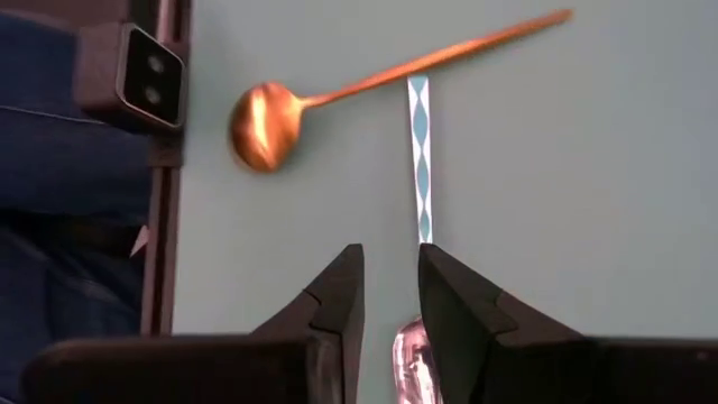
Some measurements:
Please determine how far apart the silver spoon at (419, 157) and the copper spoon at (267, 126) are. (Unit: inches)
3.4
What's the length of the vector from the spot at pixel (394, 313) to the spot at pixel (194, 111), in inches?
6.8
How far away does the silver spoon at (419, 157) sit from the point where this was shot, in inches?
8.1
